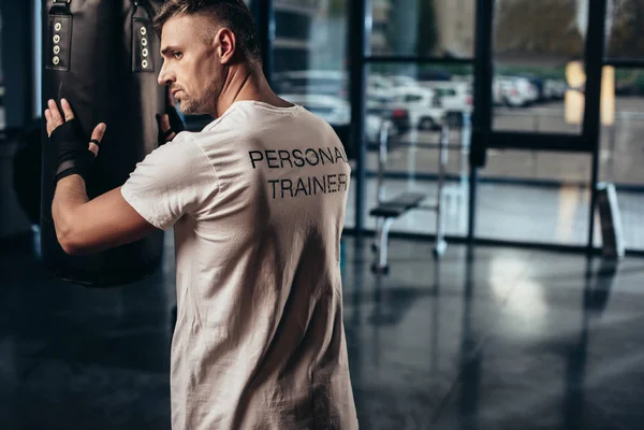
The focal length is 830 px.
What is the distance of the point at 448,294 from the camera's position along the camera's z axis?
5.56 metres

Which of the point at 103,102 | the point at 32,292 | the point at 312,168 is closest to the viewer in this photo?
the point at 312,168

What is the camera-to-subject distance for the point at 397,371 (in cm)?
409

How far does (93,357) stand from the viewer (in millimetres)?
4230

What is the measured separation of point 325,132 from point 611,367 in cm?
314

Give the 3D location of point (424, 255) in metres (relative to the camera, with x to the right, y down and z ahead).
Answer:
(0.83, 0.33, 6.73)

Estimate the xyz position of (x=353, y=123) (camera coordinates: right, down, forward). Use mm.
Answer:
(280, -813, 7348)

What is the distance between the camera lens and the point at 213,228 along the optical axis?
146 centimetres

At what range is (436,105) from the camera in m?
7.25

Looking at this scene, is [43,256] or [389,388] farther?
[389,388]

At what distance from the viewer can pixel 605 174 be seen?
729 cm

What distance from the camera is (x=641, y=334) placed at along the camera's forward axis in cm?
477

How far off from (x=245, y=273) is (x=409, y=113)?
19.9ft

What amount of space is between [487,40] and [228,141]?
5731 millimetres

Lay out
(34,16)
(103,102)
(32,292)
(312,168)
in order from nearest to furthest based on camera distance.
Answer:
(312,168) < (103,102) < (32,292) < (34,16)

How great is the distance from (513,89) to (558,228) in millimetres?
1312

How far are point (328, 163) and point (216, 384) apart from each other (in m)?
0.46

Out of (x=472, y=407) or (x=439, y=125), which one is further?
(x=439, y=125)

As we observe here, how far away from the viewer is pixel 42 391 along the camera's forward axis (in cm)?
376

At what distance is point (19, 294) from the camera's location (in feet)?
17.7

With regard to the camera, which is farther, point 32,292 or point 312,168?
point 32,292

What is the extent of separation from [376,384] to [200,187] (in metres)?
2.66

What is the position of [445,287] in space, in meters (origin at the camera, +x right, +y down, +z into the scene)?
(0.86, 0.50, 5.73)
